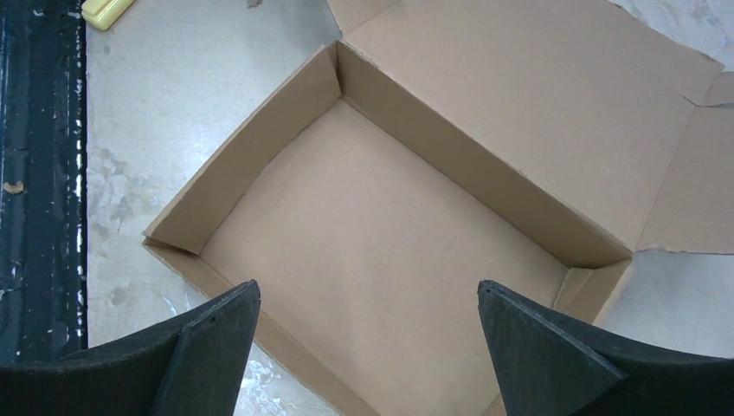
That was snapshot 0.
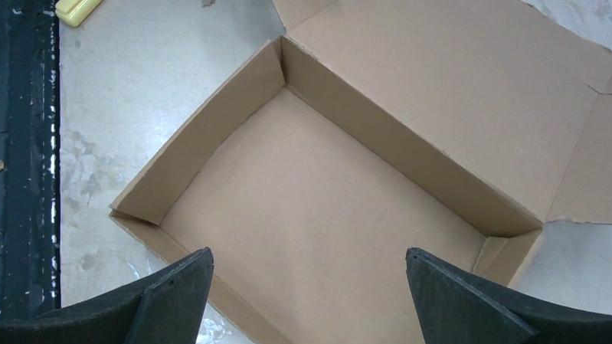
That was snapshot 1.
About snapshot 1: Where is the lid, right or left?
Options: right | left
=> right
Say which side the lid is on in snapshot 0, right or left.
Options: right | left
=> right
